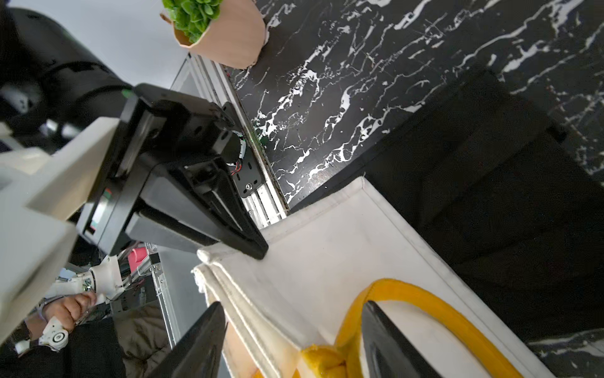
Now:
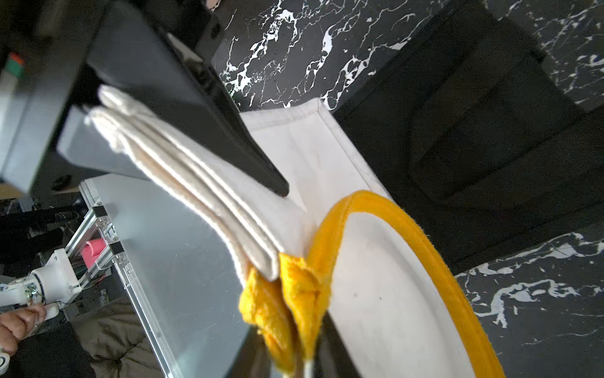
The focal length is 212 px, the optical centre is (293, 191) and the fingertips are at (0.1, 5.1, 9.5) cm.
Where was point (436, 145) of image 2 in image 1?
[448, 208]
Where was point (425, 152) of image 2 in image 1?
[436, 214]
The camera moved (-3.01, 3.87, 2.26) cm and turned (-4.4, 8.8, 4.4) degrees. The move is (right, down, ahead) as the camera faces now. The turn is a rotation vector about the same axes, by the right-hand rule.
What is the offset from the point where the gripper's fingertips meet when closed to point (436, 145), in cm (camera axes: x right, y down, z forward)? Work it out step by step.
Same point in image 1: (448, 208)
Lens distortion: small, but non-square pixels can throw off triangulation
Estimated depth ≈ 25.9 cm
Right of the camera ≈ 17.7 cm
Down from the camera ≈ -5.3 cm
From the fingertips = (right, down, depth) - fingertips = (17.7, -5.3, 25.9) - (0.1, 5.1, 9.5) = (17.6, -10.4, 16.4) cm
Would closing now pinch that exact spot? no
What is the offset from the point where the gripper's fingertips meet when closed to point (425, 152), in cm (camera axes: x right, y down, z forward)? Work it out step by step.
Same point in image 1: (436, 214)
Lens distortion: small, but non-square pixels can throw off triangulation
Estimated depth ≈ 26.3 cm
Right of the camera ≈ 16.6 cm
Down from the camera ≈ -4.5 cm
From the fingertips = (right, down, depth) - fingertips = (16.6, -4.5, 26.3) - (0.1, 5.1, 9.5) = (16.5, -9.6, 16.8) cm
Would closing now pinch that exact spot? no
